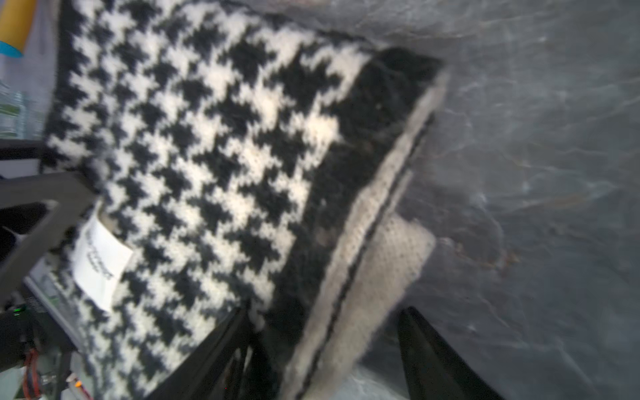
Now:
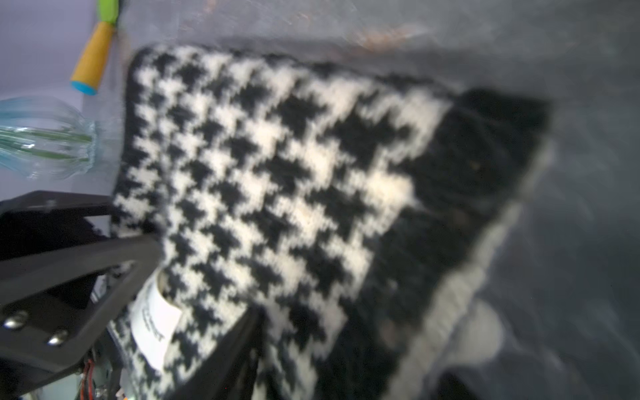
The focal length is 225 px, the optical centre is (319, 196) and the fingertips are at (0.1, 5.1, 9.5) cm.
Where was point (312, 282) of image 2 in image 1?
[261, 215]
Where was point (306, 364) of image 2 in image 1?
[263, 280]
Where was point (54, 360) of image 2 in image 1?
out of view
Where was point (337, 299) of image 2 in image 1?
[286, 225]
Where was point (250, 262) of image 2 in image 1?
[200, 202]
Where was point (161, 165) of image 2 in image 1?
[102, 107]
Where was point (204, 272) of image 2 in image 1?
[156, 213]
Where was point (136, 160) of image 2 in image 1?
[72, 99]
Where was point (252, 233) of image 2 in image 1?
[203, 173]
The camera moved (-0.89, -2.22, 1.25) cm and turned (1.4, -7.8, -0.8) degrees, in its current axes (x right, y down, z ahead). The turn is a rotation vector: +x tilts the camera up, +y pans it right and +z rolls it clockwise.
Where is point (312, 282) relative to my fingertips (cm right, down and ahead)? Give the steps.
Match in image 1: (261, 215)
Lens distortion: small
Without the rotation = (261, 215) rotated by (-1.4, 7.8, 0.8) degrees = (292, 219)
Parallax in y = 219 - 282 = -63 px
Pixels from centre = 219 - 196 = 23 px
Depth = (focal length * move down - pixels from centre * move ahead) / parallax = (225 * (-2.22) - 23 * 1.25) / (-63) = (-499.5 - 28.75) / (-63) = -528.25 / (-63) = 8.4 cm
Right of the camera: about -0.3 cm
Down from the camera: about 3.0 cm
From the fingertips = (right, down, depth) - fingertips = (-0.3, 3.0, 8.4) - (0.1, 5.1, 9.5) = (-0.4, -2.1, -1.1) cm
Is that point where the fingertips would close? no
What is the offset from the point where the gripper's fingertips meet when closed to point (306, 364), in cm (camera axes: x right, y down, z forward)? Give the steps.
Match in image 1: (263, 280)
Lens distortion: small
Without the rotation = (263, 280) rotated by (-1.4, 7.8, 0.8) degrees = (293, 284)
Parallax in y = 284 - 364 = -80 px
Pixels from centre = 284 - 196 = 88 px
Depth = (focal length * move down - pixels from centre * move ahead) / parallax = (225 * (-2.22) - 88 * 1.25) / (-80) = (-499.5 - 110) / (-80) = -609.5 / (-80) = 7.6 cm
Right of the camera: about -0.4 cm
Down from the camera: about 5.3 cm
From the fingertips = (right, down, depth) - fingertips = (-0.4, 5.3, 7.6) - (0.1, 5.1, 9.5) = (-0.5, 0.2, -1.9) cm
Is that point where the fingertips would close? yes
